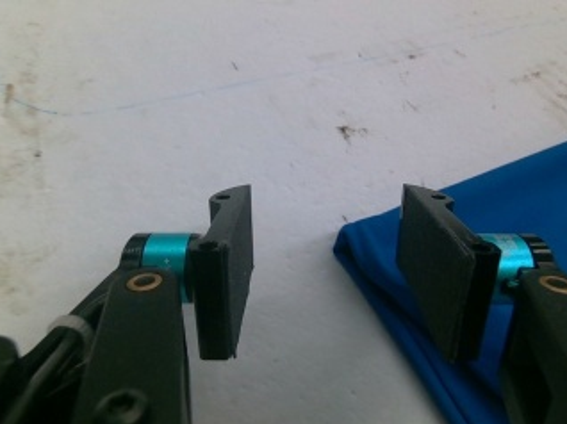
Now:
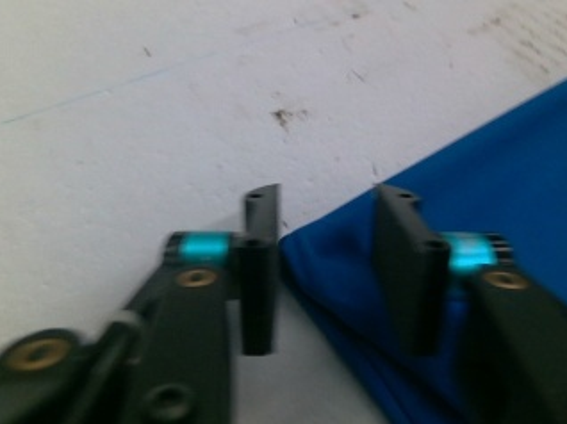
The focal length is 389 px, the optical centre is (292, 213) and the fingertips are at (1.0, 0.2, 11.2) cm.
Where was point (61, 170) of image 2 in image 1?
[162, 151]
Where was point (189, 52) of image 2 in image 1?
[270, 70]
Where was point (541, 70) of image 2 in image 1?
out of view
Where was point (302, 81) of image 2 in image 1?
[363, 104]
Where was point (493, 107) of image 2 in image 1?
[530, 146]
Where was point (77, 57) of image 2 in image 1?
[178, 64]
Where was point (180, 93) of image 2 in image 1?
[261, 102]
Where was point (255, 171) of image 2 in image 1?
[321, 173]
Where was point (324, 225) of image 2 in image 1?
[382, 221]
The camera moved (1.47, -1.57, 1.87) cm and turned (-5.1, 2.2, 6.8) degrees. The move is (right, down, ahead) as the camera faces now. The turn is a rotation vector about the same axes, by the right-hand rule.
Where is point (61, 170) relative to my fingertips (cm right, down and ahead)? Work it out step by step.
Match in image 1: (162, 151)
Lens distortion: small
Corrected for the turn = (162, 151) rotated by (5.1, -2.2, -6.8) degrees = (134, 131)
Disparity in x = 134 - 61 = 73 px
Pixels from centre = 134 - 292 = -158 px
Depth = (focal length · move right - pixels from centre · move ahead) / disparity = (389 · 1.47 - (-158) · 1.87) / 73 = (571.83 - (-295.46)) / 73 = 867.29 / 73 = 11.9 cm
Right of the camera = (x - centre x) · depth / focal length = (61 - 292) · 11.9 / 389 = -7.1 cm
Down from the camera = (y - centre y) · depth / focal length = (170 - 213) · 11.9 / 389 = -1.3 cm
From the fingertips = (right, down, depth) - fingertips = (-7.1, -1.3, 11.9) - (1.0, 0.2, 11.2) = (-8.1, -1.5, 0.7) cm
Between the fingers? no
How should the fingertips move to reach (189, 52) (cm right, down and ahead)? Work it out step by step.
Match in image 1: (270, 70)
Lens distortion: small
Corrected for the turn = (270, 70) rotated by (5.1, -2.2, -6.8) degrees = (234, 33)
Disparity in x = 234 - 189 = 45 px
Pixels from centre = 234 - 292 = -58 px
Depth = (focal length · move right - pixels from centre · move ahead) / disparity = (389 · 1.47 - (-58) · 1.87) / 45 = (571.83 - (-108.46)) / 45 = 680.29 / 45 = 15.1 cm
Right of the camera = (x - centre x) · depth / focal length = (189 - 292) · 15.1 / 389 = -4.0 cm
Down from the camera = (y - centre y) · depth / focal length = (52 - 213) · 15.1 / 389 = -6.2 cm
From the fingertips = (right, down, depth) - fingertips = (-4.0, -6.2, 15.1) - (1.0, 0.2, 11.2) = (-5.0, -6.4, 3.9) cm
Between the fingers? no
